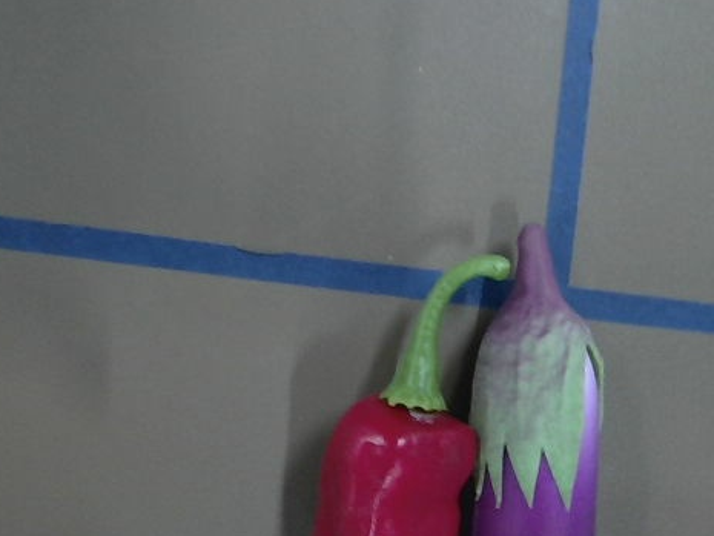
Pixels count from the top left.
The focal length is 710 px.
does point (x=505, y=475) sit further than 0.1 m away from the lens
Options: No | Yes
Yes
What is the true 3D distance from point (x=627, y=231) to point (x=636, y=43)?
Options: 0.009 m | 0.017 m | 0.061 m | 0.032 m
0.061 m
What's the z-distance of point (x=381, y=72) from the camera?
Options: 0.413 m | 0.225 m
0.225 m
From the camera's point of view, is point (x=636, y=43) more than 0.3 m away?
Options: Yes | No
No
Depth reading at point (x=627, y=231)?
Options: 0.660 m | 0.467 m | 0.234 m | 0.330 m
0.234 m
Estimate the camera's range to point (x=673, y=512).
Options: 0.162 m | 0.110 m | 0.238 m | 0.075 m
0.238 m
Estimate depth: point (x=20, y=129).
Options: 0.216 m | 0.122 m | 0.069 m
0.216 m
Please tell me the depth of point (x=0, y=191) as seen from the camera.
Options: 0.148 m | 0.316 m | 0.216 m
0.216 m
